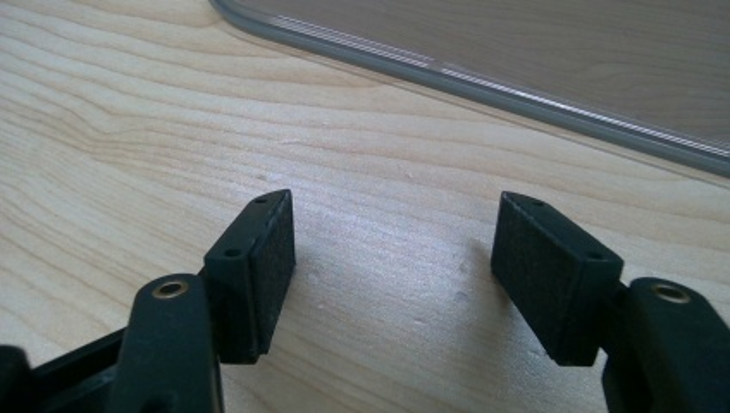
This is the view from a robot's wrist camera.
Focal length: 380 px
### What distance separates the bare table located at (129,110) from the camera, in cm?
It's 13.5 cm away.

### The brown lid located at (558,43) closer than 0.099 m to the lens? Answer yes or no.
no

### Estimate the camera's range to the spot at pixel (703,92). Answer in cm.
13.8 cm from the camera.

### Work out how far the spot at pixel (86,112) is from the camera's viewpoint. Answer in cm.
The depth is 13.4 cm.

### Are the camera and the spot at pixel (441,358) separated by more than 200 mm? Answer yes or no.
no

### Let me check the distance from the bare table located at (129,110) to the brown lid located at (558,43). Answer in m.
It's about 0.168 m.

